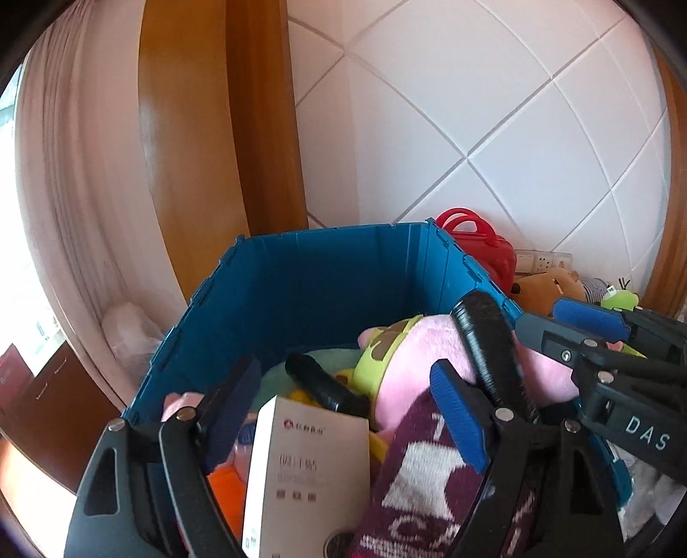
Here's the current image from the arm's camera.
Q1. Which lies at a shorter distance from the camera: point <366, 318> or point <336, 499>?
A1. Point <336, 499>.

Q2. Tell me the distance between the camera and point <408, 488>.
A2. Around 4.4 inches.

Q3. What distance is point <356, 194> from the camera at?
A3. Around 26.1 inches.

Q4. What's the depth to point <351, 383>?
A4. Around 10.5 inches.

Q5. How far are point <398, 310> and point <336, 371> from each other?
A5. Around 12.9 inches.

Q6. For point <398, 310> and point <336, 371>, which is farther from the camera?
A6. Point <398, 310>.

